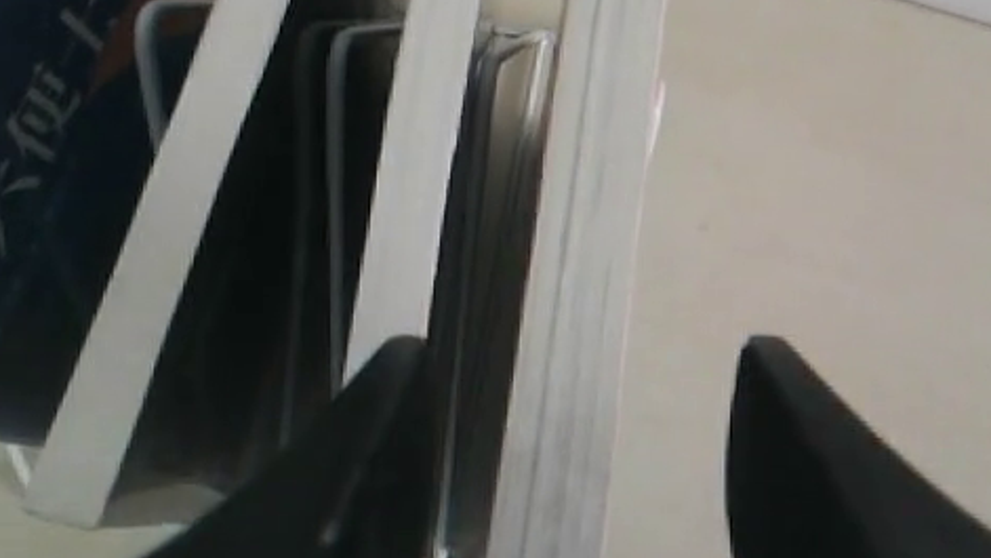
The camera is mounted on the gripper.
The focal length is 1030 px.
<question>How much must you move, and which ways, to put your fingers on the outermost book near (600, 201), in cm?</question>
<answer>right by 0 cm; up by 1 cm; forward by 4 cm</answer>
